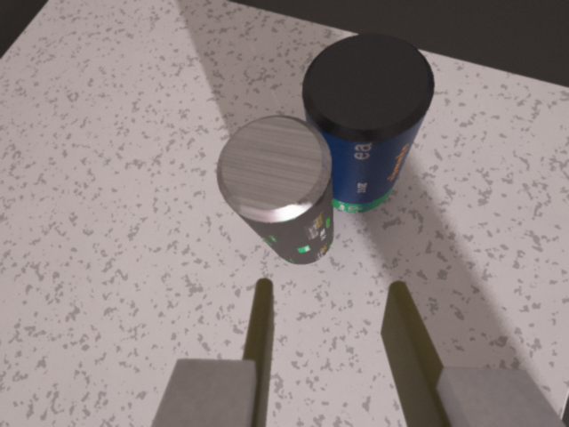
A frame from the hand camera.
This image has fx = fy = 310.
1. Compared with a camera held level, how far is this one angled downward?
70°.
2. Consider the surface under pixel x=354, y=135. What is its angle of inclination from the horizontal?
46°.
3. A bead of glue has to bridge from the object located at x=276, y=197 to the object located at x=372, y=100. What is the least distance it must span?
0.7 centimetres.
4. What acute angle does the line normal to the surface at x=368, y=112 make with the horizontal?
90°.
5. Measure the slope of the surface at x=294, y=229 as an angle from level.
90°.
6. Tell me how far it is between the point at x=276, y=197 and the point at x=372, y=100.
7.0 centimetres.
